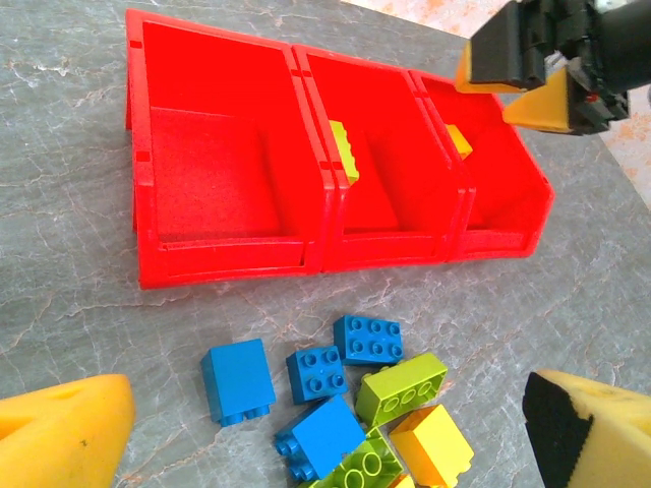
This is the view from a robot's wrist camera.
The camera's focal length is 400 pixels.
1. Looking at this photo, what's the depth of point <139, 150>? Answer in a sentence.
I'd estimate 0.213 m.
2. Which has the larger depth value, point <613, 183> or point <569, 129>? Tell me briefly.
Farther: point <613, 183>
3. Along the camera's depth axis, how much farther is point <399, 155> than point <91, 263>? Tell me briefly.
By about 0.120 m.
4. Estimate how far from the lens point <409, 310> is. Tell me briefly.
Estimated at 0.342 m.
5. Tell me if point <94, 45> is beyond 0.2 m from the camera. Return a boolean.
True
